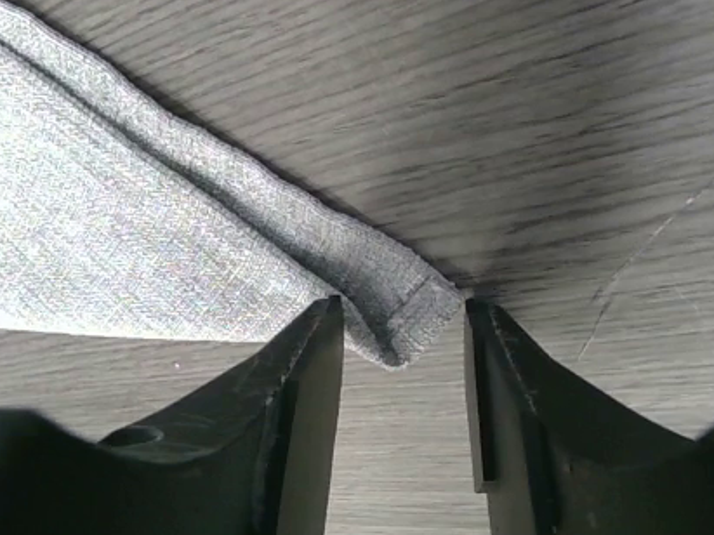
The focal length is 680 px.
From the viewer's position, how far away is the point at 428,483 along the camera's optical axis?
0.202m

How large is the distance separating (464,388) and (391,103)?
0.076m

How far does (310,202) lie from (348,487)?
0.110 m

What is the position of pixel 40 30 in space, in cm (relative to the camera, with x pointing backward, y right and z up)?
(-14.5, -6.5, 4.9)

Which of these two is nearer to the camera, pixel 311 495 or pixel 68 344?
pixel 311 495

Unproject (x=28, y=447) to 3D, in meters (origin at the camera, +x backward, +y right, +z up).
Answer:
(-0.039, -0.018, -0.010)

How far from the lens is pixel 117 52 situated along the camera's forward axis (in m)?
0.142

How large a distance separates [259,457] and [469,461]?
12.3 centimetres

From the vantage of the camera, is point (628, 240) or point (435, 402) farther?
point (435, 402)

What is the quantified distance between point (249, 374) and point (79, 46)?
86 mm

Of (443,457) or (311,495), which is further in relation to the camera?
(443,457)

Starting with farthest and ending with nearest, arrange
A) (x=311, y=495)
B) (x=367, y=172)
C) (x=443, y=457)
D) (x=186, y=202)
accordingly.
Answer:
(x=443, y=457)
(x=186, y=202)
(x=367, y=172)
(x=311, y=495)

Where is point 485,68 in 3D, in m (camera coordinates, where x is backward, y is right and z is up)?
(-0.114, 0.022, 0.034)

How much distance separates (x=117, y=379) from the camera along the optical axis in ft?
0.745

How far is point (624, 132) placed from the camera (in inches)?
4.39

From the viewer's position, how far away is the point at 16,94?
159mm

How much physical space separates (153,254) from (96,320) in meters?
0.035

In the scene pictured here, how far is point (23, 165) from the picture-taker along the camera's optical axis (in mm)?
173

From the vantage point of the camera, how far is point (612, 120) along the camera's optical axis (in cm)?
11.1

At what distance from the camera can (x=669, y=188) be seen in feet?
0.377

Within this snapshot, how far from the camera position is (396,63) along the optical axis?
0.120m

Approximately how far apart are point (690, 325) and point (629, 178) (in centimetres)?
3.7

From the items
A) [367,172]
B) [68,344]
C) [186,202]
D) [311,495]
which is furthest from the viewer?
[68,344]
